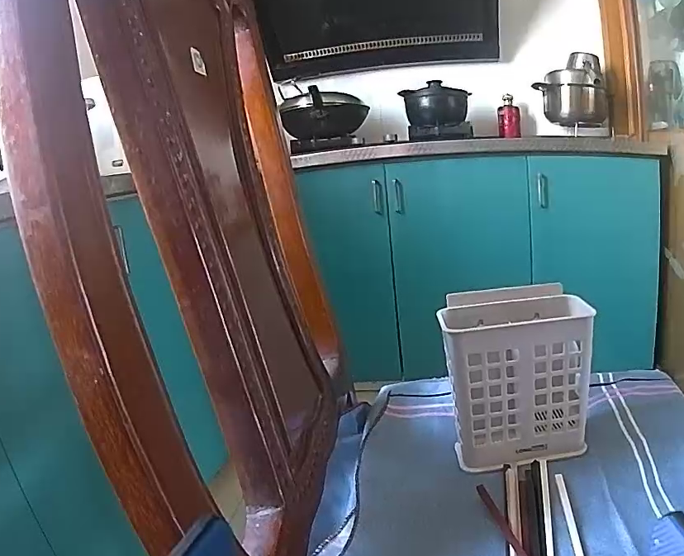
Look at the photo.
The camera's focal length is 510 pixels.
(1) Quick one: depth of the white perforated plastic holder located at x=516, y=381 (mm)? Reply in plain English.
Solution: Relative to the camera, the white perforated plastic holder located at x=516, y=381 sits at a depth of 442 millimeters.
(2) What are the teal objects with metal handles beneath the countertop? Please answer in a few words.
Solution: Kitchen cabinet doors
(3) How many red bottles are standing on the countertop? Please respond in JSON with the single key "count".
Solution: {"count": 1}
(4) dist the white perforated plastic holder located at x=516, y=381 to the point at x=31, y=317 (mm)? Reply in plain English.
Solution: As the crow flies, the white perforated plastic holder located at x=516, y=381 to the point at x=31, y=317 is 733 millimeters.
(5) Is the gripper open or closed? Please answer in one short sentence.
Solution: The gripper is open.
